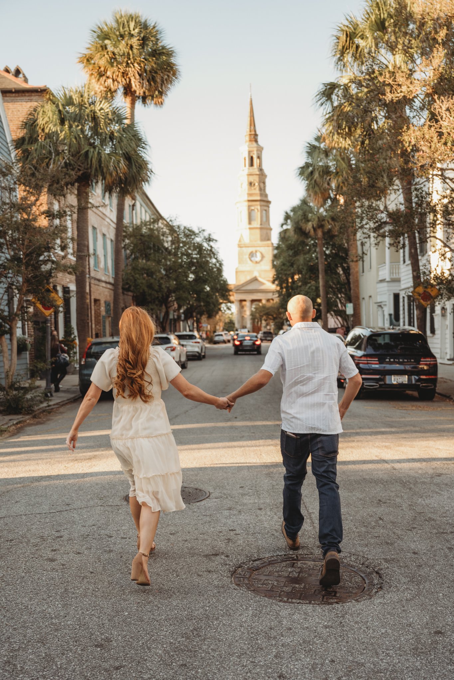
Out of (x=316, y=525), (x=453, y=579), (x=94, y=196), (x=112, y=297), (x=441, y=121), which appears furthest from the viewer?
(x=112, y=297)

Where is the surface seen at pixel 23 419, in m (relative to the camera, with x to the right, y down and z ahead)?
(-3.90, 1.53, 12.62)

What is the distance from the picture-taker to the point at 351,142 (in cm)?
1836

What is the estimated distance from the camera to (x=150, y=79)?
2453 cm

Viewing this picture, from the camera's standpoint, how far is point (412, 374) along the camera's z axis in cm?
1436

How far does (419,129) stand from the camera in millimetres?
12484

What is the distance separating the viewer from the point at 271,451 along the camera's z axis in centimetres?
865

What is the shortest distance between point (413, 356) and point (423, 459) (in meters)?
6.80

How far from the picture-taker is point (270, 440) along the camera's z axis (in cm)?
952

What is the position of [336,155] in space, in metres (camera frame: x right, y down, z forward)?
(3.76, -6.38, 22.66)

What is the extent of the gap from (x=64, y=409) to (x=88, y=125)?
382 inches

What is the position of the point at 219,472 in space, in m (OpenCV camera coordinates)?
(-0.08, 1.50, 7.42)

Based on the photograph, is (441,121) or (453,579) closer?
(453,579)

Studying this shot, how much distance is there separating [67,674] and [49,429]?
8.77 meters

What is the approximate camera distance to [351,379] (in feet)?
14.8

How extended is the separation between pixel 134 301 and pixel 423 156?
31.8 meters

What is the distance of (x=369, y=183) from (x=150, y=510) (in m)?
11.9

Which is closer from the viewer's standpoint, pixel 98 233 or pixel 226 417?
pixel 226 417

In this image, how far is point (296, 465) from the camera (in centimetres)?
448

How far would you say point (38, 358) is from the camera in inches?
890

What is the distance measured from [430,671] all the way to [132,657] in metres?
1.40

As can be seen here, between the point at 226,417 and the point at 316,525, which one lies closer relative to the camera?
the point at 316,525

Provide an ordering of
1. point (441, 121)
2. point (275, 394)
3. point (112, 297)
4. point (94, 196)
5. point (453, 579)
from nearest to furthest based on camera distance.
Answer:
point (453, 579) < point (441, 121) < point (275, 394) < point (94, 196) < point (112, 297)
